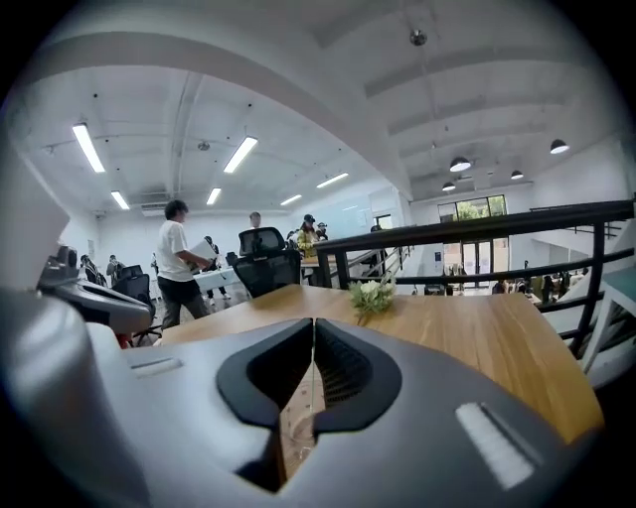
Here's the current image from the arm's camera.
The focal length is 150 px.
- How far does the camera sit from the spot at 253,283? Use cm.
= 108.6
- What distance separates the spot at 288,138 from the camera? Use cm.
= 323.4
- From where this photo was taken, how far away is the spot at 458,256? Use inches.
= 212.9
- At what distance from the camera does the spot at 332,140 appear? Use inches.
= 140.9
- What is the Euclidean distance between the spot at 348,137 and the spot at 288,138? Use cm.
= 241.6
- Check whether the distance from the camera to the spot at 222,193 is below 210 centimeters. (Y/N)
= N
